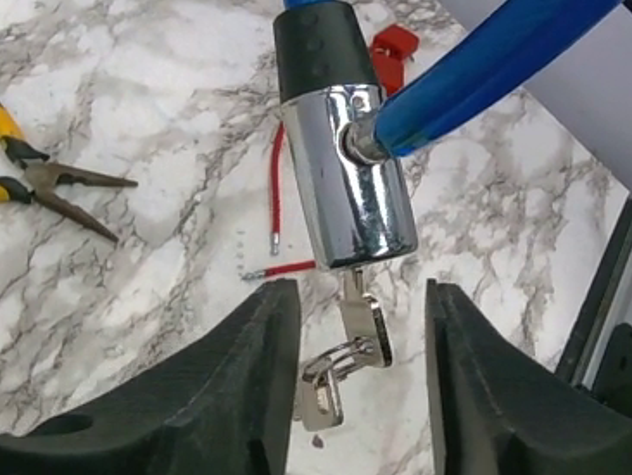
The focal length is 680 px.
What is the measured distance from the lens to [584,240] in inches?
25.65

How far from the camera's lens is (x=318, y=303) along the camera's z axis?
49.7 cm

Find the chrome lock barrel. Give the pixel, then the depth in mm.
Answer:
[344,180], 144 mm

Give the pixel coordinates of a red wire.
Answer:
(275,196)

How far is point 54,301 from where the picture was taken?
1.385ft

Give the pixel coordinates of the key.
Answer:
(351,351)

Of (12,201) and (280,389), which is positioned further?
(12,201)

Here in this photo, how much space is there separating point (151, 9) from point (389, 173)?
0.450m

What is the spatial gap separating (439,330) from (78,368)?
342 millimetres

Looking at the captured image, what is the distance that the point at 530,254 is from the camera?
0.610 metres

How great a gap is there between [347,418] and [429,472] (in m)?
0.072

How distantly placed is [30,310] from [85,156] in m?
0.110

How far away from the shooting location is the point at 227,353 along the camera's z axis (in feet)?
0.332

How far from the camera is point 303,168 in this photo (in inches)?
5.89

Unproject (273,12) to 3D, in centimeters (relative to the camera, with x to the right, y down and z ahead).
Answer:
(-3.6, -19.7, 59.4)

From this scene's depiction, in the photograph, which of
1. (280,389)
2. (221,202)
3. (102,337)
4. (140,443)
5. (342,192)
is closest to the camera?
(140,443)

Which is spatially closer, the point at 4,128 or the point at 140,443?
the point at 140,443

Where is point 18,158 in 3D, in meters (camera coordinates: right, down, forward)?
(-0.182, -0.049, 0.436)

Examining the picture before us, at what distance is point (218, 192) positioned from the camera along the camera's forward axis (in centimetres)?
49.8

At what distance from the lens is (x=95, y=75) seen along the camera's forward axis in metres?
0.496
